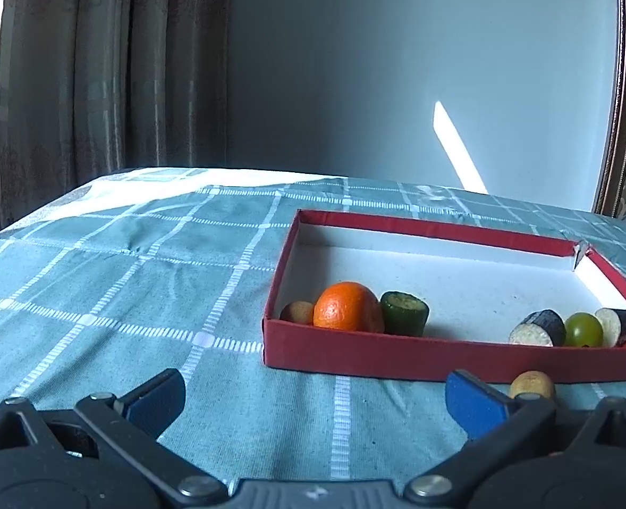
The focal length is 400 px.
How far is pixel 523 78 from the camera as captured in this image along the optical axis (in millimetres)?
926

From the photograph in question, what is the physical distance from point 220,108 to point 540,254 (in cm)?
113.5

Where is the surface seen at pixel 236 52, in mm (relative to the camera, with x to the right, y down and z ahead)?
(-251, -670, 1174)

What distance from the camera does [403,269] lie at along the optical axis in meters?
0.335

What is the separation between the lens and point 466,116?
103.1cm

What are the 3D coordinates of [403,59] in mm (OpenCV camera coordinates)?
(259, -570, 1036)

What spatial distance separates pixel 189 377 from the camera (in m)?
0.203

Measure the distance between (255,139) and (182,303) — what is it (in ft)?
3.560

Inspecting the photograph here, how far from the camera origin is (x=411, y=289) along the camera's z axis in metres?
0.305

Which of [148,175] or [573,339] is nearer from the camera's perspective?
[573,339]

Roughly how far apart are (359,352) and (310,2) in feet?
3.900

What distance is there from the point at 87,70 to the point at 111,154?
0.672 ft

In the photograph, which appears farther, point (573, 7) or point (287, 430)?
point (573, 7)

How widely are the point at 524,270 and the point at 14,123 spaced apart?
2.939 feet

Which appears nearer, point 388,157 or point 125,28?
point 125,28

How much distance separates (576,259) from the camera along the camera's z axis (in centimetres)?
35.9

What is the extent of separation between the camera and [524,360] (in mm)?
197

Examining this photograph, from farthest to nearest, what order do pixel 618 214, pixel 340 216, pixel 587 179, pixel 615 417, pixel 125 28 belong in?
pixel 587 179 > pixel 618 214 > pixel 125 28 > pixel 340 216 > pixel 615 417

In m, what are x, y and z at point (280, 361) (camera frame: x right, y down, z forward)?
(-0.018, 0.059, 0.212)

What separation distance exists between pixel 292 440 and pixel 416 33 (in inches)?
44.98

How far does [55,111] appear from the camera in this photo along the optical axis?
0.681 meters

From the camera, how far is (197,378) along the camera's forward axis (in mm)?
203

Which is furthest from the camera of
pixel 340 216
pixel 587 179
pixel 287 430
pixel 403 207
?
pixel 587 179
